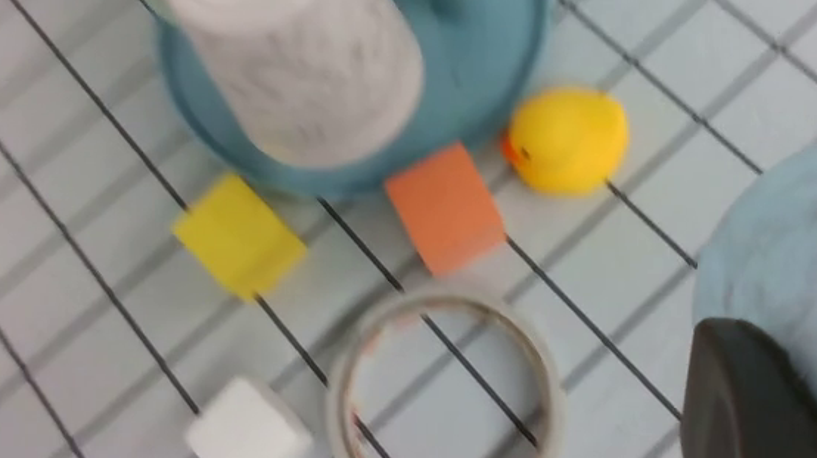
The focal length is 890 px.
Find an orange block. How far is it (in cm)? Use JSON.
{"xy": [444, 208], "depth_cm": 36.6}
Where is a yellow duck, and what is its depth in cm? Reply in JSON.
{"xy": [568, 142], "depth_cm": 37.0}
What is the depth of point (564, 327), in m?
0.370
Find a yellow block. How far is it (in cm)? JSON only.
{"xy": [239, 236], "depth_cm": 37.9}
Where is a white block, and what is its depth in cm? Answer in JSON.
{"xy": [248, 439], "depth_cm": 35.3}
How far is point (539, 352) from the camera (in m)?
0.359
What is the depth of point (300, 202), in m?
0.407
